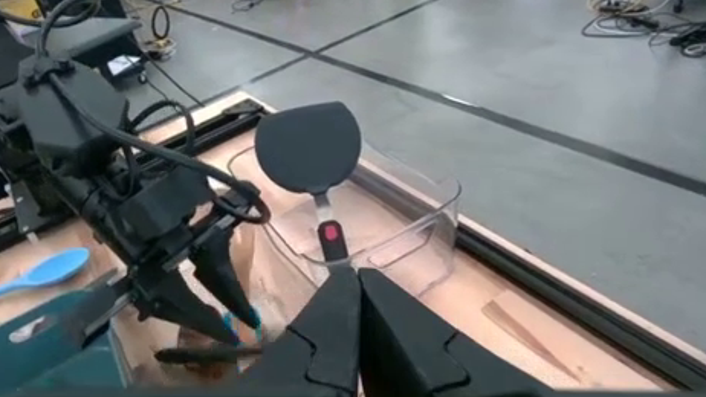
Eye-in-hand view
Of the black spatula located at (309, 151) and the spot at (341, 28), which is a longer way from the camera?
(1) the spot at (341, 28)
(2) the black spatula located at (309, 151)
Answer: 1
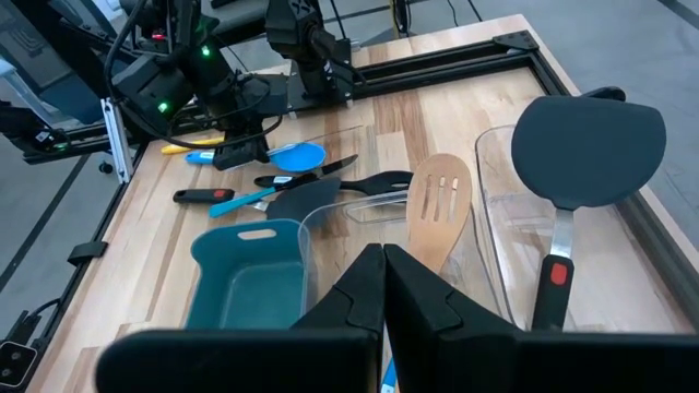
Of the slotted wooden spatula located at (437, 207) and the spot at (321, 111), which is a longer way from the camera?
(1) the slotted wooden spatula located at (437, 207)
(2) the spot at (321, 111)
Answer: 2
